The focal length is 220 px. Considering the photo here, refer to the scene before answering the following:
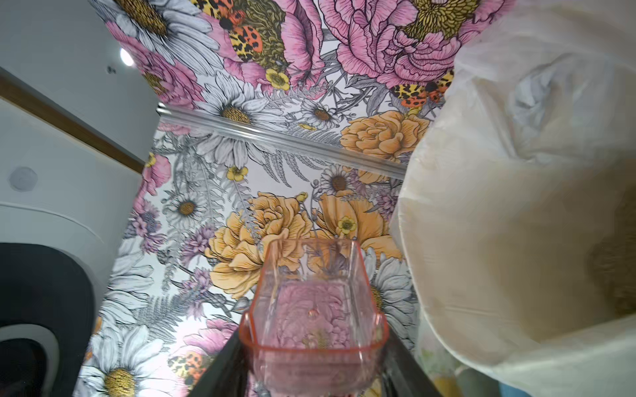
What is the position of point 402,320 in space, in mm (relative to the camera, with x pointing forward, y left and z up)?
(739, -302, -351)

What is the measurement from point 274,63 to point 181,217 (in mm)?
515

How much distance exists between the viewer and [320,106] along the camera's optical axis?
1.973 feet

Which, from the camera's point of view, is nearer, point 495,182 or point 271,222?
point 495,182

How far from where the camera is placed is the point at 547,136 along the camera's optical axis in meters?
0.25

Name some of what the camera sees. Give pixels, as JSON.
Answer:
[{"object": "tray", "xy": [312, 302]}]

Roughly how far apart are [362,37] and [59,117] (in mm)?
1755

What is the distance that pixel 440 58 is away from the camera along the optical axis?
1.356 feet

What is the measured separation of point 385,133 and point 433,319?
0.54m

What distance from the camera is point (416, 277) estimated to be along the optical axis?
26.5cm

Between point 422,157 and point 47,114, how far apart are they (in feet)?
6.16

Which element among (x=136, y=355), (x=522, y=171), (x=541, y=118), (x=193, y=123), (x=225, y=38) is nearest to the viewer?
(x=541, y=118)

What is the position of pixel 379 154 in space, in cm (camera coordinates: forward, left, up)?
(77.7, -23.7, 17.1)

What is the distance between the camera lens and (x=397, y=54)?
0.42 meters

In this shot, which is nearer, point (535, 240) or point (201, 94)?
point (535, 240)

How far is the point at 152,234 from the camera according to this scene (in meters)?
0.69

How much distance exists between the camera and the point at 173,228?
699 mm

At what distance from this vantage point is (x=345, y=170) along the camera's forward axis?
0.80m
